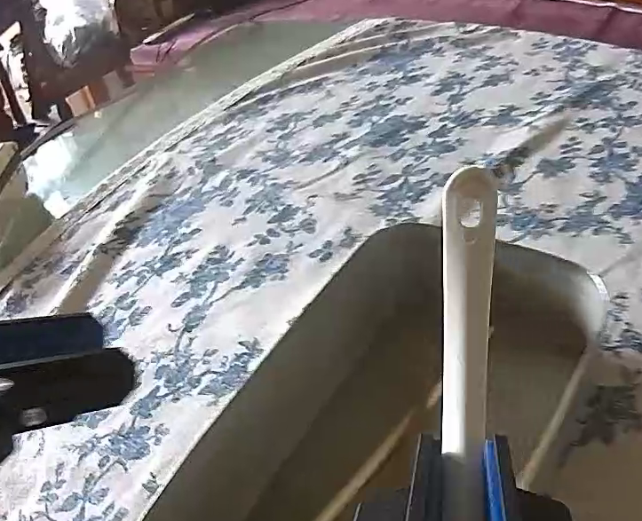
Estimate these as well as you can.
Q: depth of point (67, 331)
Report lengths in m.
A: It's 0.170 m away.
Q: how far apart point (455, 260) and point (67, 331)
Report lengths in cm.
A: Estimated: 12.8 cm.
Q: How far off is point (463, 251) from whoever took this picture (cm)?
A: About 14.2 cm.
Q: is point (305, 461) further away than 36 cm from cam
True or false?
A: false
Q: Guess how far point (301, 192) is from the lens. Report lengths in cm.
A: 42.0 cm from the camera.
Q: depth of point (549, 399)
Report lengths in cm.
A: The camera is 22.8 cm from point (549, 399).
